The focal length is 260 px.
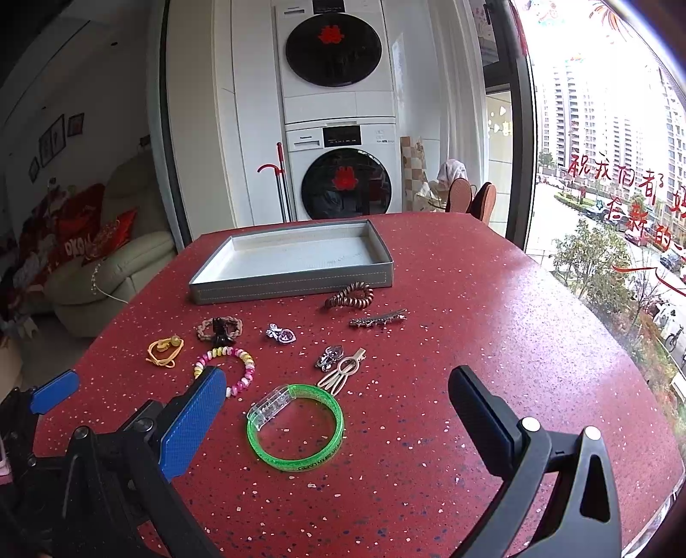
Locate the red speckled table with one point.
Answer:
[492, 326]

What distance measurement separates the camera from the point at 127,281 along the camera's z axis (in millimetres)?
886

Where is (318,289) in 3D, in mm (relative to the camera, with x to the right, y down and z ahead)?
(-24, -5, 355)

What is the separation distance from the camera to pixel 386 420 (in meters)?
0.19

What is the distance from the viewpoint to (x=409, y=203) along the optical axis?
1.48m

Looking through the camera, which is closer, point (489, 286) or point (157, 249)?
point (489, 286)

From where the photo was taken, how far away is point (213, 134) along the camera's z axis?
0.95m

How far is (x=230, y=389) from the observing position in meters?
0.22

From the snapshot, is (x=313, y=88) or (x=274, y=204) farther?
(x=274, y=204)

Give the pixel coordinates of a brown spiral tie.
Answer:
[349,296]

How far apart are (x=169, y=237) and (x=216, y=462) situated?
1.38 metres

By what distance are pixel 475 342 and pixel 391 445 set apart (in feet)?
0.48

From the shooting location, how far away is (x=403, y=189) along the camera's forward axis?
144.0cm

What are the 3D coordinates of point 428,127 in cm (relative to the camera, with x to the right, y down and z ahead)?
(55.5, -99.8, 129.3)

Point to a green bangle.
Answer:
(295,425)

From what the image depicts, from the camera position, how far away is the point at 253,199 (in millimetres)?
1427

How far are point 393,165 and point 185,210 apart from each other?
1138 millimetres

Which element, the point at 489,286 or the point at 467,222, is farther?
the point at 467,222

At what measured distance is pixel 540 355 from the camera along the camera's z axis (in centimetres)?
21.4

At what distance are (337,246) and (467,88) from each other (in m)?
1.15
